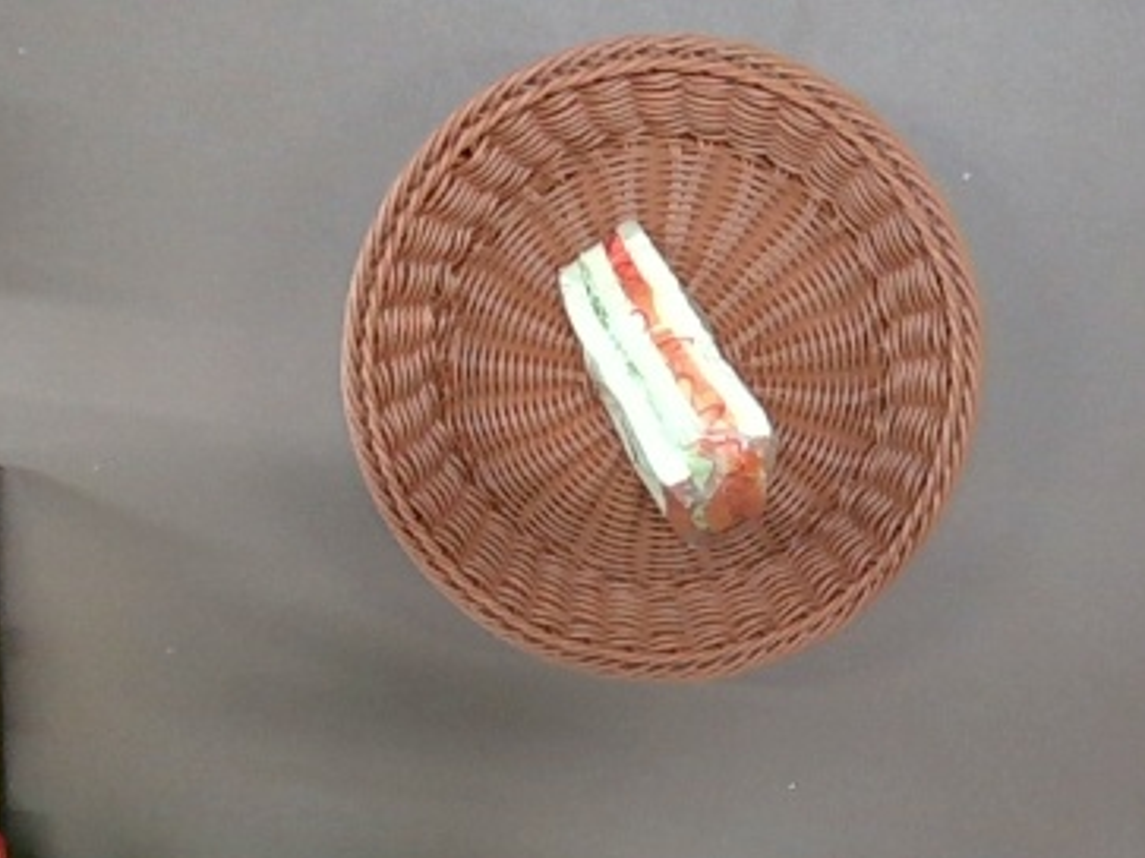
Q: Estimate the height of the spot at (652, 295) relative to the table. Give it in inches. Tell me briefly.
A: It's 2.6 inches up.
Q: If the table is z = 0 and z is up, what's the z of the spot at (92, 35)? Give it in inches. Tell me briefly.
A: Its height is 0.0 inches.
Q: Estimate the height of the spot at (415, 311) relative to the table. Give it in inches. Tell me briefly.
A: Its height is 0.9 inches.
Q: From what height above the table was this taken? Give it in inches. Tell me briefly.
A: It's 24.2 inches up.
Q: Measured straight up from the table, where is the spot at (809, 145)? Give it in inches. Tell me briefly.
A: It's 1.2 inches up.
